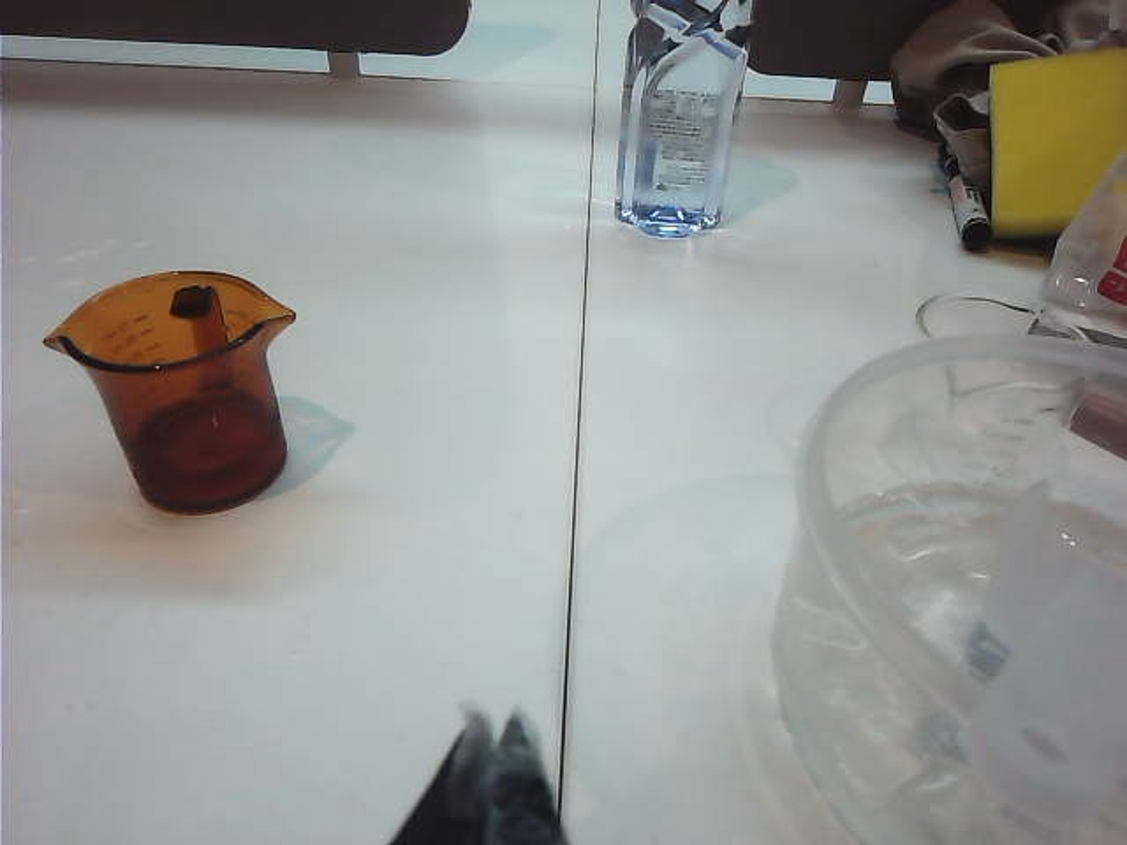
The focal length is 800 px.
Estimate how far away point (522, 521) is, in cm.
27.2
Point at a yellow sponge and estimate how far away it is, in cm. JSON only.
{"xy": [1053, 138], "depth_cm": 42.2}
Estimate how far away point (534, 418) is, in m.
0.315
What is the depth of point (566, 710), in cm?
21.9
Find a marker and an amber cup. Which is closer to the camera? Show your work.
Marker: at (969, 203), depth: about 45.0 cm
Amber cup: at (176, 388), depth: about 23.8 cm
Compare the depths: 23.8 < 45.0
Answer: amber cup
